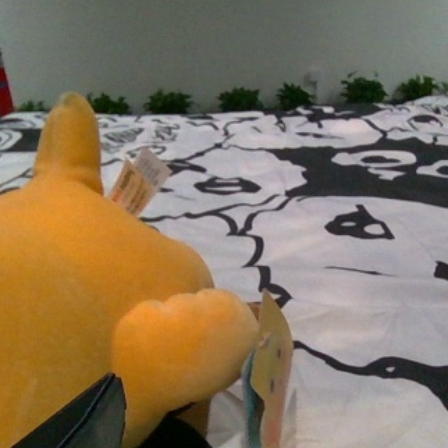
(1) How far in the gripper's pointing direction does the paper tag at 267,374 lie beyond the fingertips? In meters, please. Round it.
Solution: 0.11
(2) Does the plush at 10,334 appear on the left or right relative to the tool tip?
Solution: left
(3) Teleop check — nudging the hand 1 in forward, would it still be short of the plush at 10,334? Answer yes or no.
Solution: yes
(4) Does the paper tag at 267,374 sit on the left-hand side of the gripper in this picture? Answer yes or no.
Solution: yes
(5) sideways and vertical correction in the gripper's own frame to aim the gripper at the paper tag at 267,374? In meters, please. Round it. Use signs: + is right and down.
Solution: (-0.02, 0.09)
